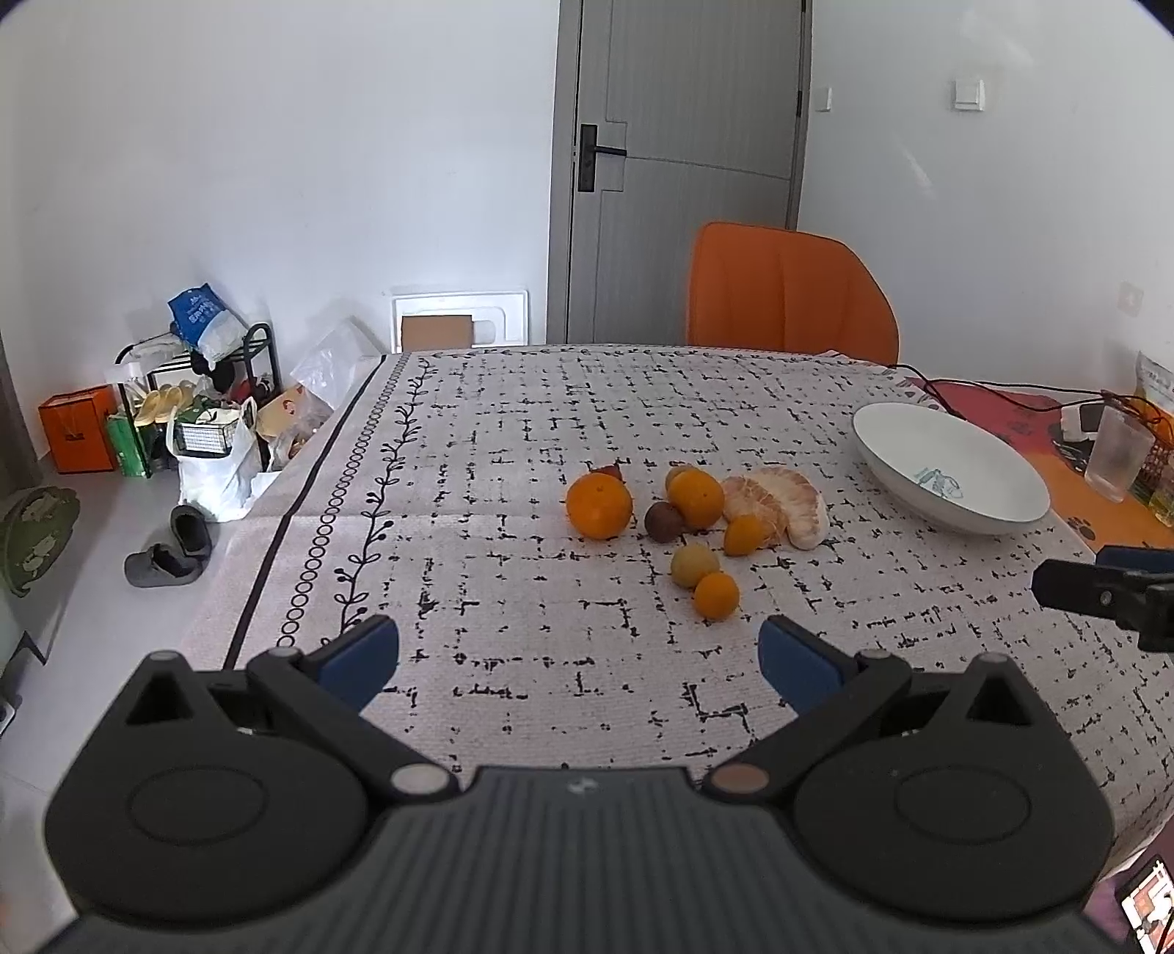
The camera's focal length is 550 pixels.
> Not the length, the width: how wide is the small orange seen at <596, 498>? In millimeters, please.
Something like 41 mm.
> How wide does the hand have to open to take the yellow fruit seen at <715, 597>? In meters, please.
Probably around 0.026 m.
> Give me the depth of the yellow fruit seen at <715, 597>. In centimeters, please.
It's 28.4 cm away.
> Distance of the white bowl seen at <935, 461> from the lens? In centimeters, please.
Looks like 45.0 cm.
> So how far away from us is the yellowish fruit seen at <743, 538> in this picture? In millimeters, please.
332 mm from the camera.
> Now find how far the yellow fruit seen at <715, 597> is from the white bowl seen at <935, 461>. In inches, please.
Around 12.9 in.
